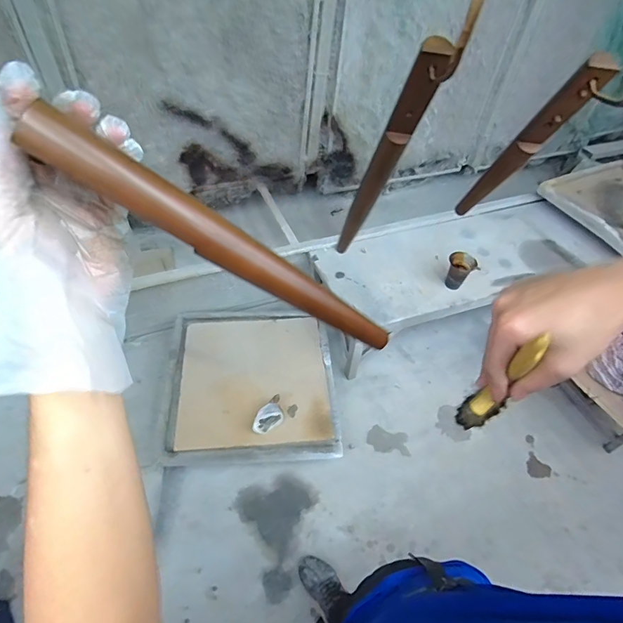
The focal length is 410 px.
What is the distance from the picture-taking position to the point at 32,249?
0.25 metres

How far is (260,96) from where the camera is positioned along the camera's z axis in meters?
1.81

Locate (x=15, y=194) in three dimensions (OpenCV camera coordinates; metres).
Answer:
(-0.189, -0.074, 0.257)

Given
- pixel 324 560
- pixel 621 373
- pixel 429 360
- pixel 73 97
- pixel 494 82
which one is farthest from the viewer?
pixel 494 82

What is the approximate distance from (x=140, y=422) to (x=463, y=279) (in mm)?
1365

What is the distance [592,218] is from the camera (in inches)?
75.16

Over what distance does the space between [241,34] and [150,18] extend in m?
0.34

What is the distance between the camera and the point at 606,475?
1.56 metres

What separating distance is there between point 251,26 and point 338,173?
0.83 meters

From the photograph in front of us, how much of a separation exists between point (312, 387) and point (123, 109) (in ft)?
4.34

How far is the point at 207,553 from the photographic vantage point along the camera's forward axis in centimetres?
133.7

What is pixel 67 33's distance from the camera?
1347 millimetres

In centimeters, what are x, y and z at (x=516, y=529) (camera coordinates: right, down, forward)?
(72.1, 76.7, 143.2)

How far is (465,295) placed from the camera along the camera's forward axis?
1699 mm

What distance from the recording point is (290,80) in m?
1.79

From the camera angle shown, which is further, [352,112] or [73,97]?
[352,112]

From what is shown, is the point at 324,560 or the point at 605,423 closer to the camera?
the point at 324,560

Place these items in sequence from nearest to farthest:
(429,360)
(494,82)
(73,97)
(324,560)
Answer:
(73,97) → (324,560) → (429,360) → (494,82)

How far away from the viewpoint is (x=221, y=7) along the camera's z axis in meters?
1.50

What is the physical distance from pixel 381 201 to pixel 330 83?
91.3cm

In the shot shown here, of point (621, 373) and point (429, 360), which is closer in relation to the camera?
point (621, 373)

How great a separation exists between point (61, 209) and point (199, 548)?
1.36 meters

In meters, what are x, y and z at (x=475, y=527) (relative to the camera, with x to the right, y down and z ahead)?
(0.572, 0.755, 1.423)
